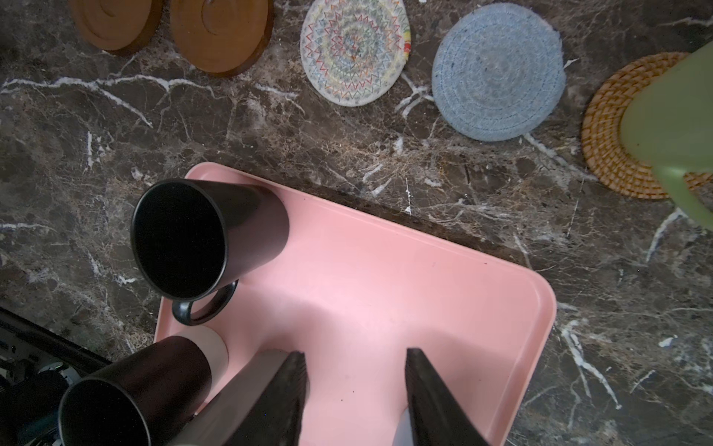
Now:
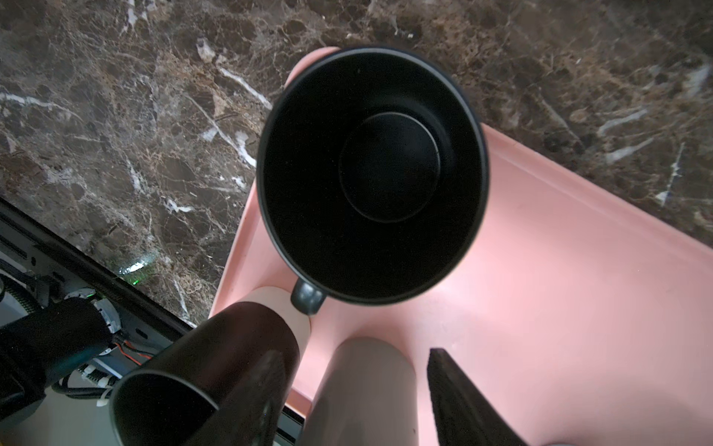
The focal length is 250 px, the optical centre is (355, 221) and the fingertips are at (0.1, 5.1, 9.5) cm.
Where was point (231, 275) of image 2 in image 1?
[164, 325]
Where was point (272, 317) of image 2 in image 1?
[188, 346]
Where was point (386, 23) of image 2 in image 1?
[237, 142]
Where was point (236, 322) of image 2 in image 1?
[157, 350]
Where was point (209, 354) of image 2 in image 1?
[133, 370]
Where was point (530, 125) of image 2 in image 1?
[327, 183]
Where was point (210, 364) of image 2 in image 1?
[132, 374]
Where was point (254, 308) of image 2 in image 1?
[175, 340]
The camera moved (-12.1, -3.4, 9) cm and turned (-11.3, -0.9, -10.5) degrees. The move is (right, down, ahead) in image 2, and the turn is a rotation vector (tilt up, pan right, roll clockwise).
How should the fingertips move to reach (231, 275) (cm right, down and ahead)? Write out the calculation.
Match in image 1: (164, 325)
Lens distortion: small
With the camera's turn undone = (164, 325) rotated by (11.3, 0.9, 10.5) degrees = (168, 237)
Disparity in x = 168 - 231 = -63 px
Pixels from centre = 168 - 355 = -187 px
Depth = (focal length * move right - pixels from centre * move ahead) / disparity = (250 * (-12.1) - (-187) * 9) / (-63) = (-3025 - (-1683)) / (-63) = -1342 / (-63) = 21.3 cm
Right of the camera ≈ -10.6 cm
Down from the camera ≈ 4.3 cm
Offset = (right, down, depth) - fingertips = (-10.6, 4.3, 21.3) - (0.1, 5.1, 9.5) = (-10.7, -0.8, 11.8) cm
Is that point where the fingertips would close? no
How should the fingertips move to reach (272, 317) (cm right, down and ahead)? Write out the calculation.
Match in image 1: (188, 346)
Lens distortion: small
With the camera's turn undone = (188, 346) rotated by (11.3, 0.9, 10.5) degrees = (189, 260)
Disparity in x = 189 - 272 = -83 px
Pixels from centre = 189 - 355 = -166 px
Depth = (focal length * move right - pixels from centre * move ahead) / disparity = (250 * (-12.1) - (-166) * 9) / (-83) = (-3025 - (-1494)) / (-83) = -1531 / (-83) = 18.4 cm
Right of the camera ≈ -6.1 cm
Down from the camera ≈ 6.6 cm
Offset = (right, down, depth) - fingertips = (-6.1, 6.6, 18.4) - (0.1, 5.1, 9.5) = (-6.2, 1.5, 8.9) cm
Is that point where the fingertips would close? no
